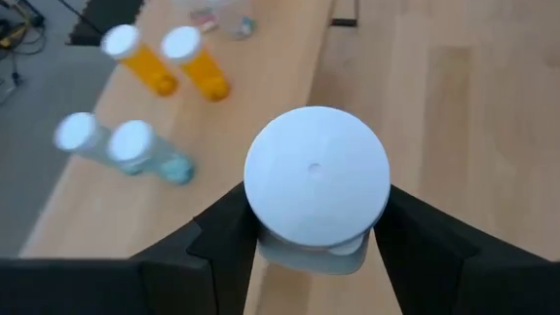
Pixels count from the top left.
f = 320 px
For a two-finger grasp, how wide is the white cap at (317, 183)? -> 0.038 m
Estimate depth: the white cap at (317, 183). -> 0.080 m
